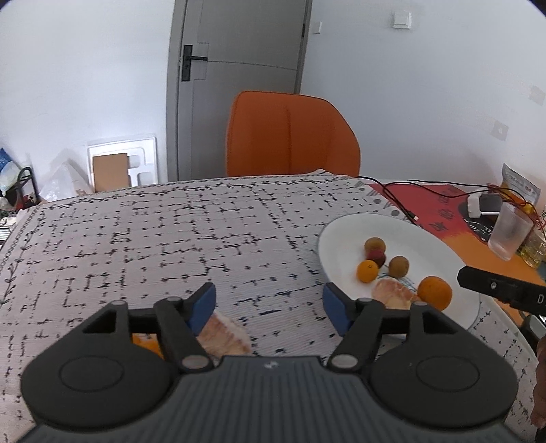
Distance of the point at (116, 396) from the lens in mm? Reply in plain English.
It's 41 mm away.

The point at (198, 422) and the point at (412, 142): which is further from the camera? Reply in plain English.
That would be the point at (412, 142).

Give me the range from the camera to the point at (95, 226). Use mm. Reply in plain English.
Somewhere near 277 mm.

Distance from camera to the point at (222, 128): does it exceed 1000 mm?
yep

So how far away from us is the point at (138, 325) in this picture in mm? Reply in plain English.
The depth is 81 mm.

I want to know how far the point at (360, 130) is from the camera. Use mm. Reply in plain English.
Maybe 1090 mm.

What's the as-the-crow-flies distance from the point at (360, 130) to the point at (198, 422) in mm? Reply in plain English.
~1244 mm

